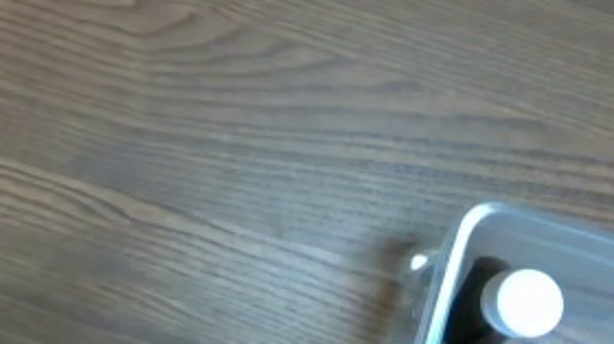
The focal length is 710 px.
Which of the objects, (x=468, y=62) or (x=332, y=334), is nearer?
(x=332, y=334)

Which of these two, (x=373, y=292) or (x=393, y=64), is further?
(x=393, y=64)

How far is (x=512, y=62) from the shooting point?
0.477 m

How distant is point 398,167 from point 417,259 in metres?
0.057

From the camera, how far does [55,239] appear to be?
0.402m

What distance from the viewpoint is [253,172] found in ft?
1.417

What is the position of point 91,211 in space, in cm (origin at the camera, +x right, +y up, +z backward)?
(-12.8, -2.3, -40.9)

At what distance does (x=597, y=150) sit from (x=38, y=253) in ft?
1.150

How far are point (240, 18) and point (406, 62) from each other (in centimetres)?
10.8

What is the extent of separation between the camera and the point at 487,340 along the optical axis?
0.360m

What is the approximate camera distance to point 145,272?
0.409 m

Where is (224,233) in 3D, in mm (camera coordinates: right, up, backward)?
(-50, -37, -422)

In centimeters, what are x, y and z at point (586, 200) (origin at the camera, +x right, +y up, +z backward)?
(17.0, -1.9, -47.0)

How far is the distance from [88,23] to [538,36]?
0.933 feet

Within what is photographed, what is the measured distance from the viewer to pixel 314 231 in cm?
43.3

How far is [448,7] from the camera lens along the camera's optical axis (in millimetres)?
475

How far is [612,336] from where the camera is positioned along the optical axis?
456 mm

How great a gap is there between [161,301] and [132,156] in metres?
0.088

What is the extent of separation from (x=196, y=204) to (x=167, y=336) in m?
0.079

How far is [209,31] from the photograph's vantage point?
1.452 ft
